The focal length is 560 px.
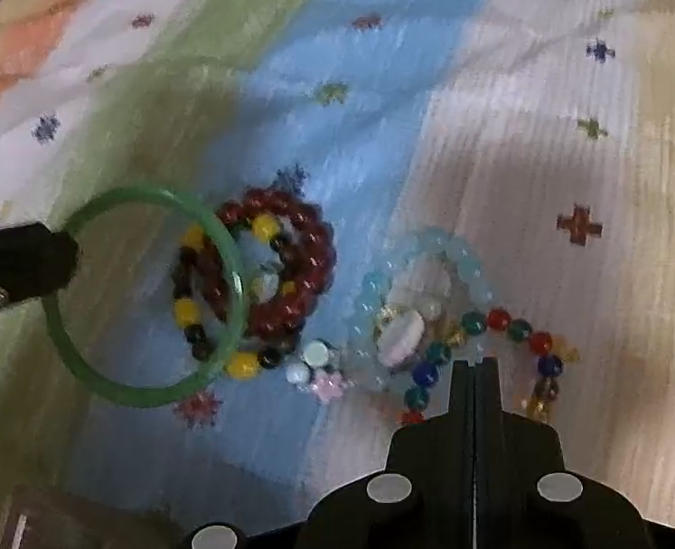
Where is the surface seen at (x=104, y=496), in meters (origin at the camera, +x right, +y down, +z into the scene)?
(-0.111, 0.098, 0.224)

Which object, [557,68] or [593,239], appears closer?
[593,239]

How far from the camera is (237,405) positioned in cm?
23.1

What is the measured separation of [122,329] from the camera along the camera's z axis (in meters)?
0.258

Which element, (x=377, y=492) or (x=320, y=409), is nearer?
(x=377, y=492)

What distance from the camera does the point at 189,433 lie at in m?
0.229

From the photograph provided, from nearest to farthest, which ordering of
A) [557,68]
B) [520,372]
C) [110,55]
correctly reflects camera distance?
[520,372]
[557,68]
[110,55]

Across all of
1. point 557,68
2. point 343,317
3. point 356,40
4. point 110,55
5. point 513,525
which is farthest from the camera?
point 110,55

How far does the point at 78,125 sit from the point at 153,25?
0.100 meters

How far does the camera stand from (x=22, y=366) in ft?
0.845

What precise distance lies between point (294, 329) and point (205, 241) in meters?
0.067

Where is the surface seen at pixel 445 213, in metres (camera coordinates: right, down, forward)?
(0.048, -0.027, 0.244)

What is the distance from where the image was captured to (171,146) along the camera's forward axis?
30.2 cm

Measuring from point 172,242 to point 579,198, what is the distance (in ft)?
0.651

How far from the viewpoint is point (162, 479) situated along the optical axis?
8.77 inches

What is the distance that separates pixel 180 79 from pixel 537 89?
212mm

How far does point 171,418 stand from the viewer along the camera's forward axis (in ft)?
0.766

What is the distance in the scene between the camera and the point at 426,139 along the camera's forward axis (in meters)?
0.264

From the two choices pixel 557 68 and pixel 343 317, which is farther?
pixel 557 68

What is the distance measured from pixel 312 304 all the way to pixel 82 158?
18.1 centimetres

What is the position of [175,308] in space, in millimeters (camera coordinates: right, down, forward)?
(-78, 16, 257)

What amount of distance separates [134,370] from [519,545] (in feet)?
0.707

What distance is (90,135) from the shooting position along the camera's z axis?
317 millimetres
